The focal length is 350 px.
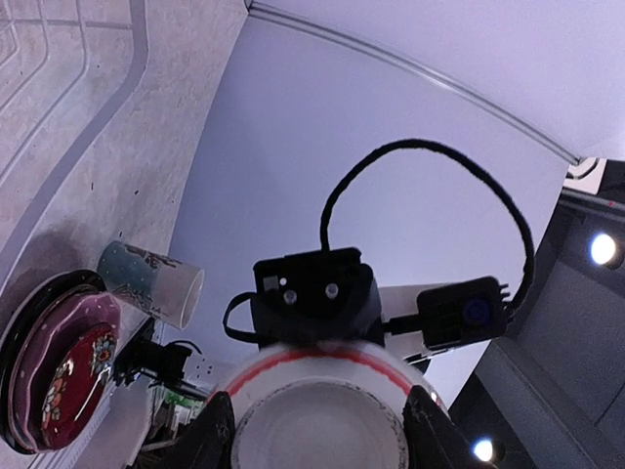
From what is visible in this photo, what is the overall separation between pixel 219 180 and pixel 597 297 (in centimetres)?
296.2

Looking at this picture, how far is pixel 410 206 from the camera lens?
0.810m

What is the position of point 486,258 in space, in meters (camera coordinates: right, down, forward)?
(0.467, 0.063, 0.850)

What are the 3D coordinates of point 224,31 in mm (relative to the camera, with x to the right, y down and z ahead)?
(-163, -371, 541)

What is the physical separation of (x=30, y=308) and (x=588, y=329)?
3.188 meters

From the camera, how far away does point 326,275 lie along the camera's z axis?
187 mm

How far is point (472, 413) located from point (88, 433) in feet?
11.548

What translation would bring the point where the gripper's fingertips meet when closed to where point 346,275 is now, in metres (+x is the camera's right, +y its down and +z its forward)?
(0.016, -0.029, 0.091)

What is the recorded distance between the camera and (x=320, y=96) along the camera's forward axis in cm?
74.3

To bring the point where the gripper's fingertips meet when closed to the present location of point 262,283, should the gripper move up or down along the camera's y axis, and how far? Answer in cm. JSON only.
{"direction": "up", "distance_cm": 2.4}

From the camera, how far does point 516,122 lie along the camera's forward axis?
752 mm

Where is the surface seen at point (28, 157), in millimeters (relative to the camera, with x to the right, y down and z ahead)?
(-233, -63, 210)

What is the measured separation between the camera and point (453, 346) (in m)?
0.174

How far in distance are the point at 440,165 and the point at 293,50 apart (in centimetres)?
44.3

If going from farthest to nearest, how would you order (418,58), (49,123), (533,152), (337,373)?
(533,152) → (418,58) → (49,123) → (337,373)

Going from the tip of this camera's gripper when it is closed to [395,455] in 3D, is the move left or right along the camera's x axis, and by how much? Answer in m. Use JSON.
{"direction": "right", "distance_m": 0.020}

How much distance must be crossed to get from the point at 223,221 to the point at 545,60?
742mm

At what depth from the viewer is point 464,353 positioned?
0.935 m

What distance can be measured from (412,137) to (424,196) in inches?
5.76

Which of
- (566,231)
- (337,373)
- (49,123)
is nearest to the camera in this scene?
(337,373)

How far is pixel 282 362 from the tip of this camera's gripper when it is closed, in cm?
1.7

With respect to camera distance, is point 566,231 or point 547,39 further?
point 566,231

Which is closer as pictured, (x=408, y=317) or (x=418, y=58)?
(x=408, y=317)

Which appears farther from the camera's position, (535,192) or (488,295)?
(535,192)

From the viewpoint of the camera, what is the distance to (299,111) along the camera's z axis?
2.458 feet

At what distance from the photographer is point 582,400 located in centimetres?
187.3

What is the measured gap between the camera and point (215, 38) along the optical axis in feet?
1.693
